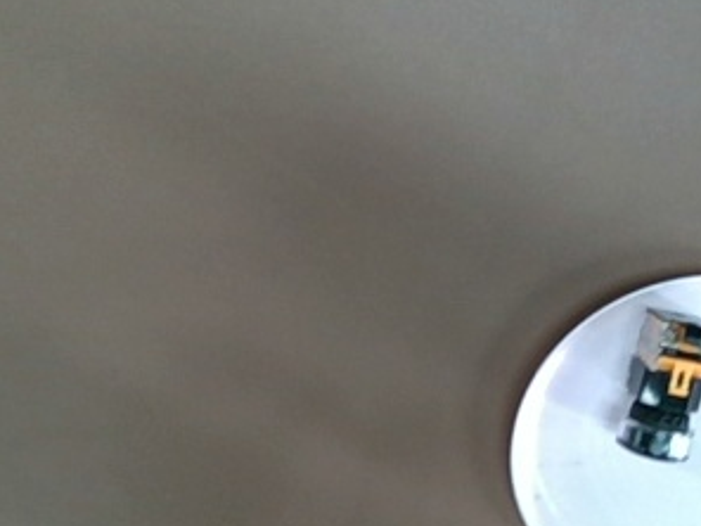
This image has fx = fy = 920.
Input: For this image, determine the depth of the spot at (299, 31). Tell me briefly.
Output: 423 mm, roughly.
Input: Would the spot at (93, 477) be more than 210 mm from the camera in this shot?
Output: Yes
Input: Can you tell how far the spot at (683, 261) is from the camera? Tell me briefly.
Output: 434 mm.
